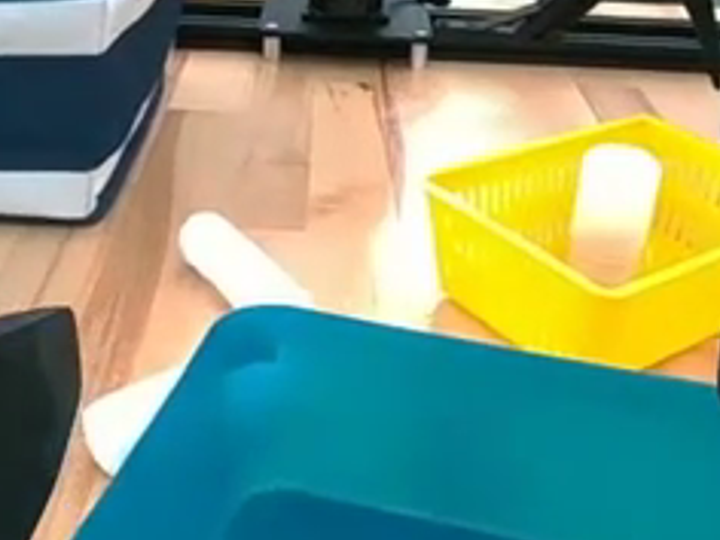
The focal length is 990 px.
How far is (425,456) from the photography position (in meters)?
0.320

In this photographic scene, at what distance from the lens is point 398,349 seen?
306mm

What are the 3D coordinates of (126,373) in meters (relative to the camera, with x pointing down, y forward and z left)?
(0.040, 0.384, 0.091)

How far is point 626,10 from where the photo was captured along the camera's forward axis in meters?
0.786

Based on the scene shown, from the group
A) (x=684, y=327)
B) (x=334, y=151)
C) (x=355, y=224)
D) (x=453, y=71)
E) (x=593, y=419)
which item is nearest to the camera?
(x=593, y=419)

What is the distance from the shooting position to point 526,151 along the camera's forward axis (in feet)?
1.483

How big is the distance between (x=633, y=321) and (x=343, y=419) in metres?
0.121

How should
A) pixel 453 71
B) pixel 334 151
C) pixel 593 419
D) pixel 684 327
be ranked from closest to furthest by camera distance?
pixel 593 419, pixel 684 327, pixel 334 151, pixel 453 71

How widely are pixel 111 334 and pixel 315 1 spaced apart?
0.382 m

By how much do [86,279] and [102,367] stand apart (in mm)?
67

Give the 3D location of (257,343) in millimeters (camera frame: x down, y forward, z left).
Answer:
(22, 311, 32)

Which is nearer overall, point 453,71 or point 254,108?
point 254,108

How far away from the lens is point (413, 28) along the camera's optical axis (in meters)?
0.707

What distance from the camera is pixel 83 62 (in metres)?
0.418

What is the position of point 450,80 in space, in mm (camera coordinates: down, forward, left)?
(-133, 685, -62)

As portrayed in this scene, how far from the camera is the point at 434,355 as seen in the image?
0.304 m

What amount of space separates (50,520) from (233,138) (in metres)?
0.308

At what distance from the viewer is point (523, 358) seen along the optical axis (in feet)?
0.976

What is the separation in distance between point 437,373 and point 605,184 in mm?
165

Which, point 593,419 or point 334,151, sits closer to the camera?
point 593,419

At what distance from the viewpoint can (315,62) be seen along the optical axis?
70.1 cm

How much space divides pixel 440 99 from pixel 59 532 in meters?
0.421

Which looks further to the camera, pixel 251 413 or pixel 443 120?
pixel 443 120
